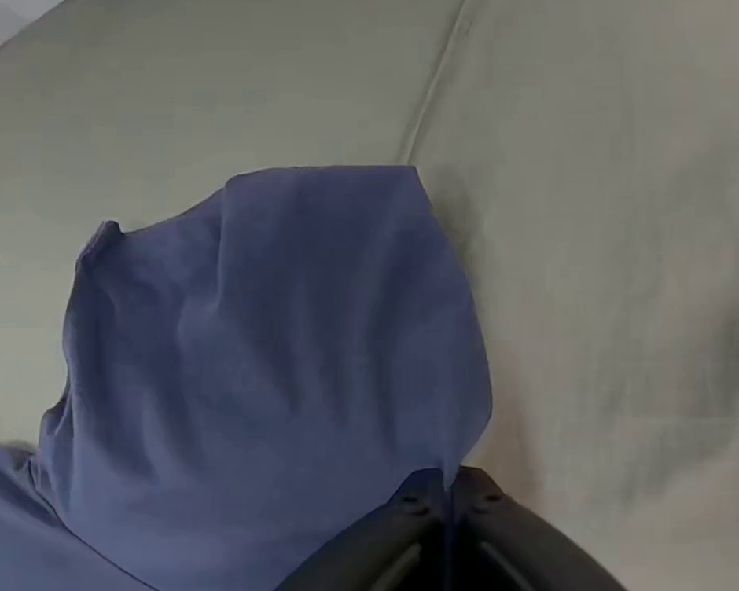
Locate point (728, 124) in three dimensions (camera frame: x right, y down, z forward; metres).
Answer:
(0.174, -0.086, 0.160)

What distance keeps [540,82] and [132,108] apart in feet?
0.897

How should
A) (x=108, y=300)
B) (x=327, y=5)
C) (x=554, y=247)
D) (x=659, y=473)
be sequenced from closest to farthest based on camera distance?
(x=659, y=473)
(x=554, y=247)
(x=108, y=300)
(x=327, y=5)

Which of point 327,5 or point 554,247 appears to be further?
point 327,5

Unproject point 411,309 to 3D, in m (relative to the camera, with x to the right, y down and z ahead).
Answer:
(0.015, 0.005, 0.156)

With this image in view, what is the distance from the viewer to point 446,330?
15.0cm

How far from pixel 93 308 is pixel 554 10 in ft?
1.012

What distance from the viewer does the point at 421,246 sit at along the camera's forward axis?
16.0 cm

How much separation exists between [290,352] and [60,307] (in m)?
0.148

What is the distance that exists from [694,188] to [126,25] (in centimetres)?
53.2

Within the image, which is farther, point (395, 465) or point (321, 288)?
point (321, 288)

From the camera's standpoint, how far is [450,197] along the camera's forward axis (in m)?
0.175

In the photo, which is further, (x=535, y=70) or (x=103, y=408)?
(x=535, y=70)

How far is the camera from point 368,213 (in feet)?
0.546

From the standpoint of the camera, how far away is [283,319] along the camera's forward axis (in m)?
0.164

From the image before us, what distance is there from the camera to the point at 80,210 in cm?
24.1

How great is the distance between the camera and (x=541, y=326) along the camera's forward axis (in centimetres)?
14.2

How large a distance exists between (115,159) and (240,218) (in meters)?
0.152

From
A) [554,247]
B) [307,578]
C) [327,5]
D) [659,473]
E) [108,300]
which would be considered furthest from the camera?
[327,5]

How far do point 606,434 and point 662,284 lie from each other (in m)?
0.060

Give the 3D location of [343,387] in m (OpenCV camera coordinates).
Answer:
(-0.009, 0.032, 0.154)

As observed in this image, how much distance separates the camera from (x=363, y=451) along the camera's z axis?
0.145 m

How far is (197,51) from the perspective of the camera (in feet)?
0.972
